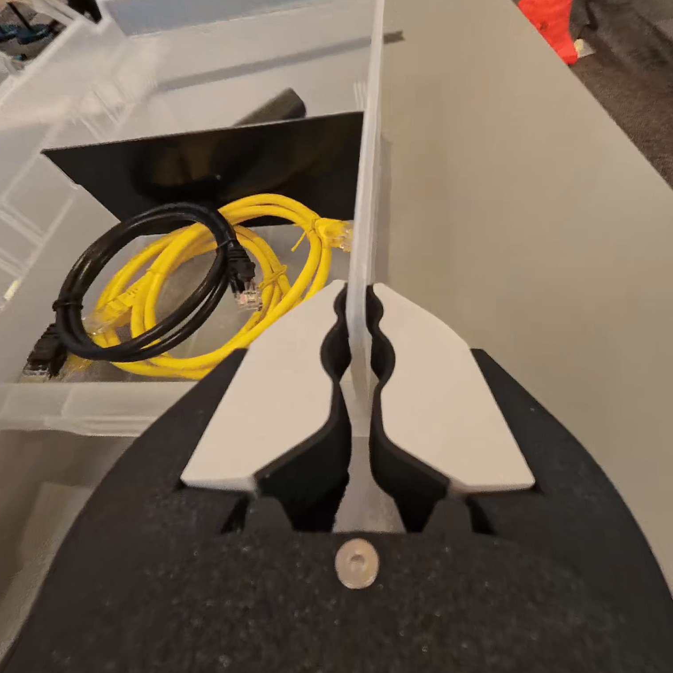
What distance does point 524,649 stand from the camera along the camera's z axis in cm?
4.3

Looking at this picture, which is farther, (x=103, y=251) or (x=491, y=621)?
(x=103, y=251)

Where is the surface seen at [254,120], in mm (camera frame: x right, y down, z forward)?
(-56, -154, 246)

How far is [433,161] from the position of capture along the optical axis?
278 millimetres

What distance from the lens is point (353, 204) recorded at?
232 mm

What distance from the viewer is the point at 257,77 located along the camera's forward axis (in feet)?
0.95

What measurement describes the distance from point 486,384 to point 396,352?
0.077 feet

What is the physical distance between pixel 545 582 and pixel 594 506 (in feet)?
0.06

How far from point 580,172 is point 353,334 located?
24.3 cm

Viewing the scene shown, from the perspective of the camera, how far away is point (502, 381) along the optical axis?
0.270 feet

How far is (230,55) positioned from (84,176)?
0.513ft

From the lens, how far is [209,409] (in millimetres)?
79

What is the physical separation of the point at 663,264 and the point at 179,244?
29.6 cm

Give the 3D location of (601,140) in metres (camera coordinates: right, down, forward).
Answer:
(0.207, -0.153, 0.252)

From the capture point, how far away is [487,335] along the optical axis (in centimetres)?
20.1

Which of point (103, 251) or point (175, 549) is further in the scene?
point (103, 251)

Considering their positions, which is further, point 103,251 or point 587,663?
point 103,251

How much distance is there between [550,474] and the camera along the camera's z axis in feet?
0.21

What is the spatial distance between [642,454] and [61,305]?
0.977 feet

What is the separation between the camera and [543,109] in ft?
0.92

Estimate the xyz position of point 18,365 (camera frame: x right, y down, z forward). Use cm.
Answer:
(-17.2, 1.4, 21.1)
